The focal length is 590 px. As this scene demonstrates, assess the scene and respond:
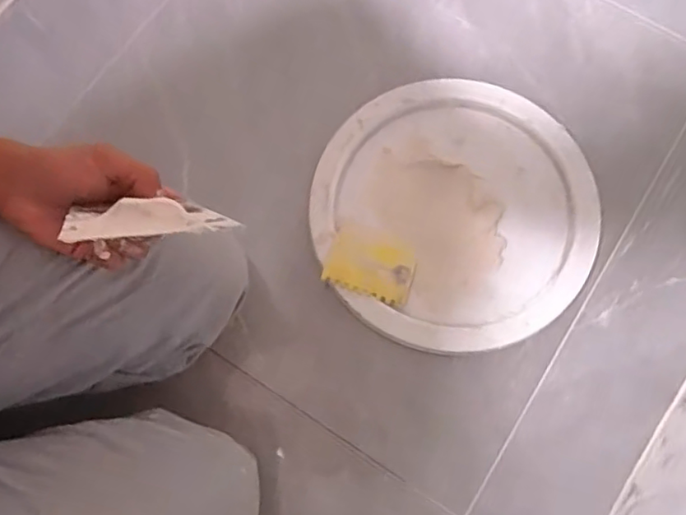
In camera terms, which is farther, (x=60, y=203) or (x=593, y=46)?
(x=593, y=46)

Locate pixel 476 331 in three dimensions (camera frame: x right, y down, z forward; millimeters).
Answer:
(135, 75, 586)

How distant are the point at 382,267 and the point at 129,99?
36.4cm

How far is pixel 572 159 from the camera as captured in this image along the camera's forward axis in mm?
623

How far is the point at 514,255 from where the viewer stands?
2.004 ft

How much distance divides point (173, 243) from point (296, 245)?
0.441 ft

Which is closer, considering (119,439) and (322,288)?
(119,439)

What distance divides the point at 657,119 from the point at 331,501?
0.552 metres

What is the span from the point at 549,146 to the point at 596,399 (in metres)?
0.273

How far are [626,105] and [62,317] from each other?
0.622 metres

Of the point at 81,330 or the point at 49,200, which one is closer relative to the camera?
the point at 49,200

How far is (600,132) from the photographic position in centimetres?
66.0

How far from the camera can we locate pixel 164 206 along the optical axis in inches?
15.52

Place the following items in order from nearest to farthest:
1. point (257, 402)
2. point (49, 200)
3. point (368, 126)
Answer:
point (49, 200) < point (257, 402) < point (368, 126)

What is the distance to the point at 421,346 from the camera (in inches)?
23.22

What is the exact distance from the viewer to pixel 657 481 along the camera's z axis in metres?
0.510

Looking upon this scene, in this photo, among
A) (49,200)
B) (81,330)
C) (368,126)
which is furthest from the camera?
(368,126)

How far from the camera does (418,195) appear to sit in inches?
25.01

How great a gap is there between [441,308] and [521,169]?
7.03 inches

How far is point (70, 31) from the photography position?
0.738 metres

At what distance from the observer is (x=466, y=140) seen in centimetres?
64.7

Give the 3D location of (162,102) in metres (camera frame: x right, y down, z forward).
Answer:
(-0.213, -0.183, 0.709)

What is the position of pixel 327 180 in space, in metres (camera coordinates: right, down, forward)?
(-0.016, -0.084, 0.648)
